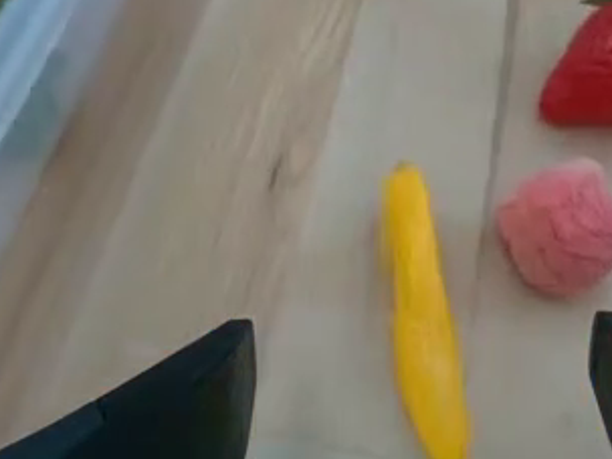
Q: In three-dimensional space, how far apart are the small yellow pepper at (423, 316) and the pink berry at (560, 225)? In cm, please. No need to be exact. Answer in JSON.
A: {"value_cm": 4}
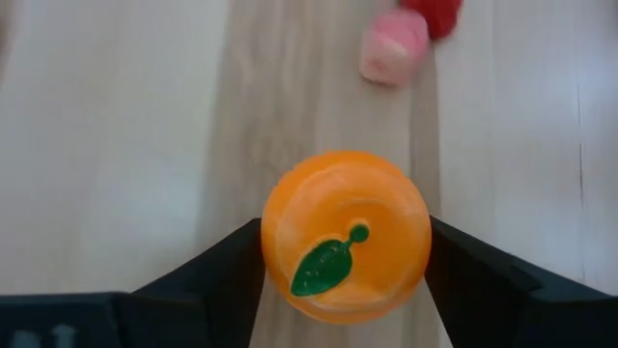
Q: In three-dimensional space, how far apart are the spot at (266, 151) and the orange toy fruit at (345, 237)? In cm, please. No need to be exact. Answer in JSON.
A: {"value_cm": 7}
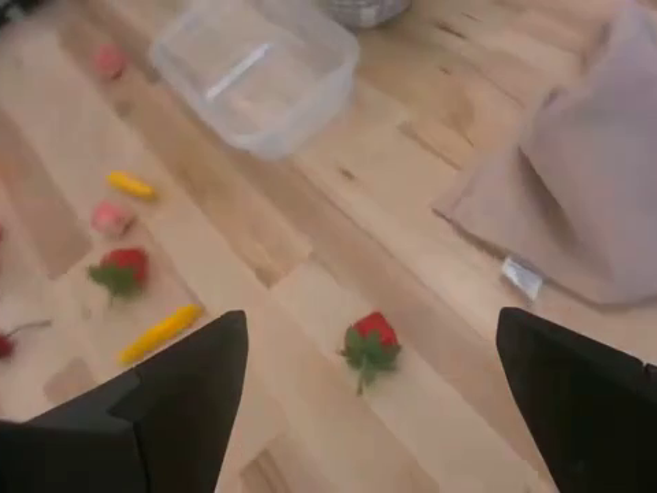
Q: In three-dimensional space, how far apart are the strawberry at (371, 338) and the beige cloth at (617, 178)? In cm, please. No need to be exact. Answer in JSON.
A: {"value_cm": 16}
